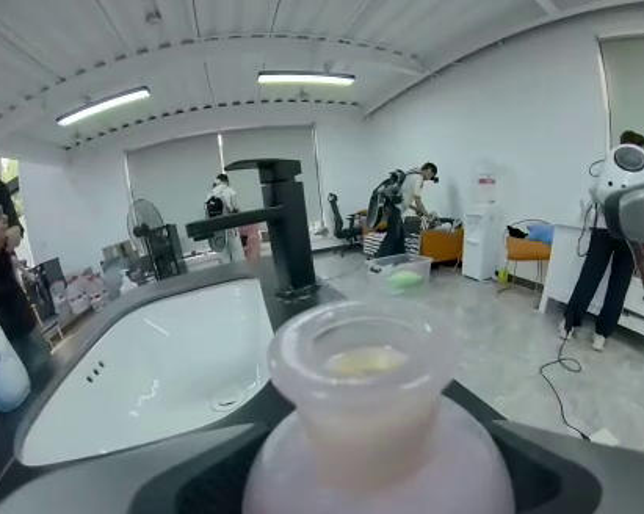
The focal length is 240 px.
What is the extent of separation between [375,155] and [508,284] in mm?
3463

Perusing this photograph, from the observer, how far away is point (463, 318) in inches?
64.16

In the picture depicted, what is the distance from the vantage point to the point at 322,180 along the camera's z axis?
4.618 m

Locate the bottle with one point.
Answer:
(375, 478)

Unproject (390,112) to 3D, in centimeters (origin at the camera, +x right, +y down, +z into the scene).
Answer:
(107.9, -256.4, 383.5)

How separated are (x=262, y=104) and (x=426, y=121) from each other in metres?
2.785

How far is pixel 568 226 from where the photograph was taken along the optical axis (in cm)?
120.8

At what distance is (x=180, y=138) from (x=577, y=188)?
17.962 ft

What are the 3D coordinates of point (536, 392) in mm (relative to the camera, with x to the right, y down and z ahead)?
(1101, 662, 769)

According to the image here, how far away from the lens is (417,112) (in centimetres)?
325.2

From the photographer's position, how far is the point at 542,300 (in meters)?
1.432

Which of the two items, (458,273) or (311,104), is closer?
(458,273)

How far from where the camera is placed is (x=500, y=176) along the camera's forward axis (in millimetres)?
2191

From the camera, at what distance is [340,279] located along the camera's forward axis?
306.7 cm

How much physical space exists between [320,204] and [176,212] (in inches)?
103.35

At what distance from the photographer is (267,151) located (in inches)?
171.90

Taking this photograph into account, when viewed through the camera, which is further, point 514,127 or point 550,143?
point 514,127

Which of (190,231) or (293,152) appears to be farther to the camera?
(293,152)
